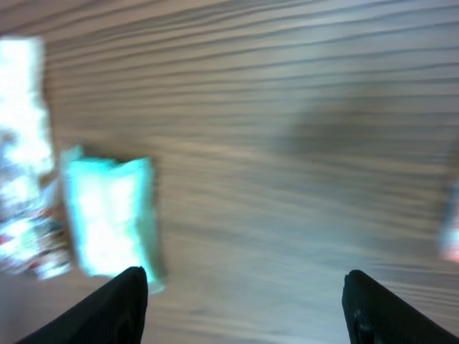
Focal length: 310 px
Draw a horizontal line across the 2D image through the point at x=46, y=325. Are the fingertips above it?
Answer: yes
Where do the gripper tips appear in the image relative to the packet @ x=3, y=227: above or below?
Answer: below
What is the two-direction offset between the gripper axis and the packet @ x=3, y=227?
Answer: left: 23.5 cm / down: 10.0 cm
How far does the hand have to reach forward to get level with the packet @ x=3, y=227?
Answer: 17.1 cm
